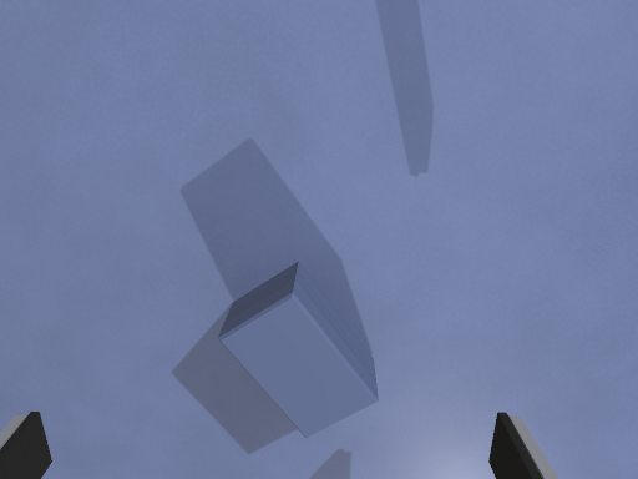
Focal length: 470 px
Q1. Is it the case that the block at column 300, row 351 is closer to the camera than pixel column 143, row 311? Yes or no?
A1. yes

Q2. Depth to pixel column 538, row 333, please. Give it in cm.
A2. Somewhere near 14.2 centimeters.

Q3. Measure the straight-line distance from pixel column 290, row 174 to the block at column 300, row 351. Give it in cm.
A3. Around 4.7 centimeters, point to point.

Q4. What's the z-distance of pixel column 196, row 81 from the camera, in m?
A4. The camera is 0.119 meters from pixel column 196, row 81.

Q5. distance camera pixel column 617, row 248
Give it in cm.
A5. Looks like 13.1 centimeters.

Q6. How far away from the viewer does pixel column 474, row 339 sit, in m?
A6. I'd estimate 0.144 meters.

